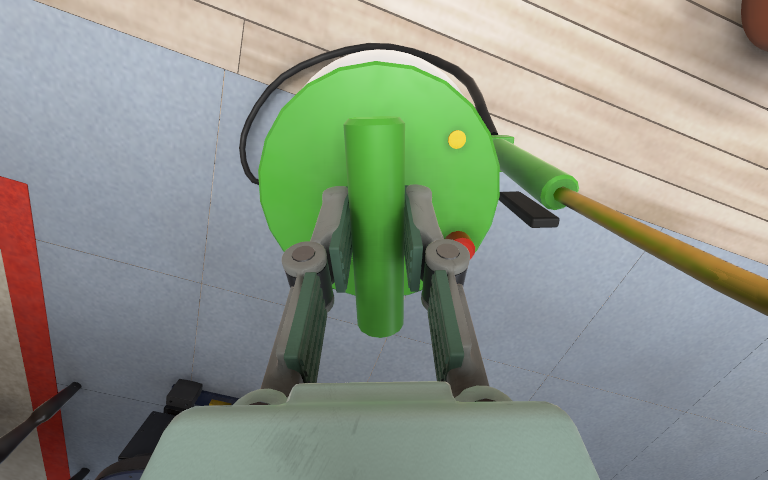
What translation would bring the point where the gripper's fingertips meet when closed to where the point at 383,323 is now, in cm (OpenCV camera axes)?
(0.3, 4.6, 0.8)

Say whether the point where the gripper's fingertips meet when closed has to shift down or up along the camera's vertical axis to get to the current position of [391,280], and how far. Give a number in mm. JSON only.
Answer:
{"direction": "down", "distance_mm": 24}

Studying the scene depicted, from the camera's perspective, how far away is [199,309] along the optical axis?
80.3cm

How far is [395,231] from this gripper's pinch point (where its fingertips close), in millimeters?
12

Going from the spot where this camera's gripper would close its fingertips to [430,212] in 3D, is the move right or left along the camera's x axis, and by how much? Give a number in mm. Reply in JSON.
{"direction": "right", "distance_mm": 22}

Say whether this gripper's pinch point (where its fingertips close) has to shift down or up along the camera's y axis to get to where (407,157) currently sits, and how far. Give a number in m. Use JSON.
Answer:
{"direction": "up", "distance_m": 0.042}

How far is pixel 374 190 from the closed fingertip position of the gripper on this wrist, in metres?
0.02

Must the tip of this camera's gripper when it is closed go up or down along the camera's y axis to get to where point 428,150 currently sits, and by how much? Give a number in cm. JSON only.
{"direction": "up", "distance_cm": 4.6}

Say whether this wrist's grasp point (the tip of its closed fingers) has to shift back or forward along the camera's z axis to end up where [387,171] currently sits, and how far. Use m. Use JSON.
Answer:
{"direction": "back", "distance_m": 0.021}

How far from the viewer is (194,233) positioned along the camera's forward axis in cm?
71.3

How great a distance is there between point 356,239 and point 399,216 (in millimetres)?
21

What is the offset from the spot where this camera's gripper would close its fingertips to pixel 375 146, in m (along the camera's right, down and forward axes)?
(0.000, -0.027, -0.026)

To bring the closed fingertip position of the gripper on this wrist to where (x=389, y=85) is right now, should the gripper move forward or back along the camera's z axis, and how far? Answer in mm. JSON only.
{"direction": "forward", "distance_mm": 27}

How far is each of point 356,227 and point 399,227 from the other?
0.02 m

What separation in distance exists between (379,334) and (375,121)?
3.75 inches

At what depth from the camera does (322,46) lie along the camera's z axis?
56.0 cm

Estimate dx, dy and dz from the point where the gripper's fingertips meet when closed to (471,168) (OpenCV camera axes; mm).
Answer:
(55, -36, 45)

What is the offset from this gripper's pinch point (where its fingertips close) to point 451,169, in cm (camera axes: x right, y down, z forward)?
(4.3, -3.6, 4.5)

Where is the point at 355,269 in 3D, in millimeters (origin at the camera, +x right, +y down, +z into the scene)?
(-13, 13, 139)

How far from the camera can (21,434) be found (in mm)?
786
